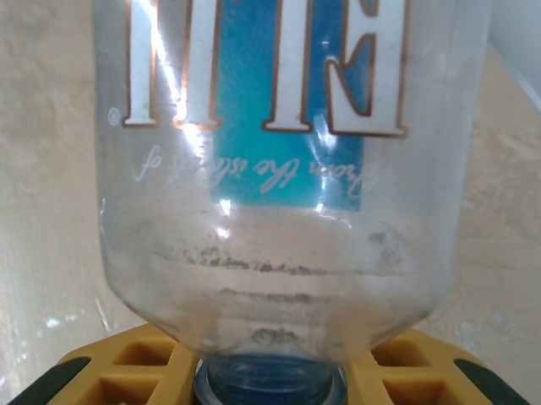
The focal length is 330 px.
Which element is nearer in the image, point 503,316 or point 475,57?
point 503,316

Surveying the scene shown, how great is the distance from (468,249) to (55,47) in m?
0.43

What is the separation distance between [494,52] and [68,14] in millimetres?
486

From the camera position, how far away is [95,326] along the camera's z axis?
0.24 meters

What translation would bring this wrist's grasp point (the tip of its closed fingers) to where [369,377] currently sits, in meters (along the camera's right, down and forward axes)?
(0.017, -0.003, -0.036)

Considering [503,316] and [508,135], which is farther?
[508,135]

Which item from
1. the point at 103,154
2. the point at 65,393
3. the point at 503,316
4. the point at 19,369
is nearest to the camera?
the point at 65,393

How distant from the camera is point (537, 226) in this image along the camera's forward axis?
330 millimetres

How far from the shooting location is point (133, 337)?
0.230 ft

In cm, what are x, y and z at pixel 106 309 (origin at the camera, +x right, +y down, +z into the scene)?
(-11.9, 8.0, 24.1)

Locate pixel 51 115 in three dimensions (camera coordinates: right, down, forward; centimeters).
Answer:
(-18.7, -7.4, 28.5)

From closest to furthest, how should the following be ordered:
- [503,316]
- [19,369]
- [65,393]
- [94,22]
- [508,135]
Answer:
[65,393] < [19,369] < [503,316] < [94,22] < [508,135]

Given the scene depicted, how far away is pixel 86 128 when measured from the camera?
0.939ft

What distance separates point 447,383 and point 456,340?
269 millimetres

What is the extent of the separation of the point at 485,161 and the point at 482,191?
0.04 metres

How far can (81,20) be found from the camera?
0.32 m

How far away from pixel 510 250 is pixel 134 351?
35.8cm

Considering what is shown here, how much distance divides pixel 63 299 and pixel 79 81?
192mm

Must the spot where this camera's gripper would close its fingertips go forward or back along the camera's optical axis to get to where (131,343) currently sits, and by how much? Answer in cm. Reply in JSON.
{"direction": "back", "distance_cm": 2.6}

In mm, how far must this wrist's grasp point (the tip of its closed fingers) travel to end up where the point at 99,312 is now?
197

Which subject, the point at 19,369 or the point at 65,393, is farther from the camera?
the point at 19,369

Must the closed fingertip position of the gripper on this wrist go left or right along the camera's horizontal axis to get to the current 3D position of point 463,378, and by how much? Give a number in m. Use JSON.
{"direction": "right", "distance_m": 0.033}

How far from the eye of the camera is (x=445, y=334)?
27.6cm

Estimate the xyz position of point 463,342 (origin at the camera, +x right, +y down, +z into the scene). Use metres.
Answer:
(0.164, 0.119, 0.277)

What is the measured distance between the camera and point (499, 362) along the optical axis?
27.6 cm

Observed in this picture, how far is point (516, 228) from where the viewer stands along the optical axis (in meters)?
0.33

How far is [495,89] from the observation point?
388 millimetres
